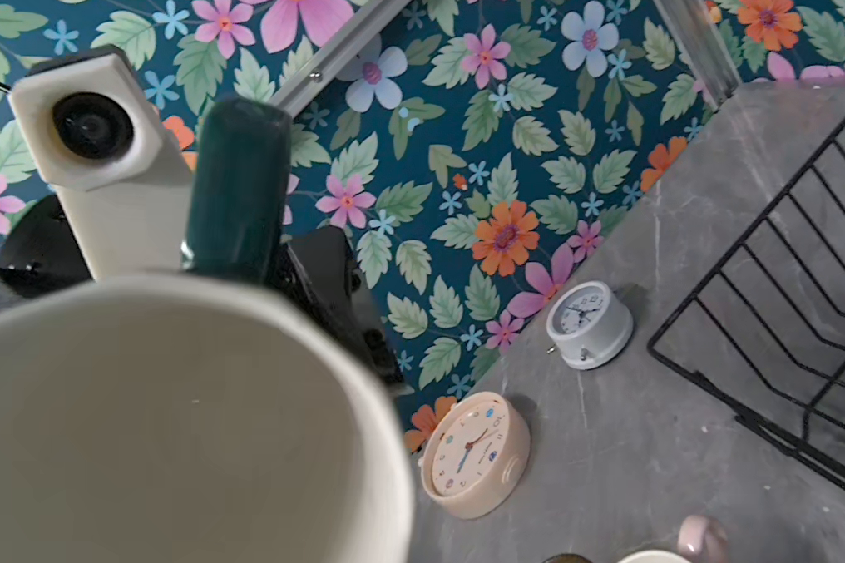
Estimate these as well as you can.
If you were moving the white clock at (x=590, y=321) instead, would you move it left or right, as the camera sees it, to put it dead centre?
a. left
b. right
a
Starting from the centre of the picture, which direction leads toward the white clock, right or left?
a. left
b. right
b
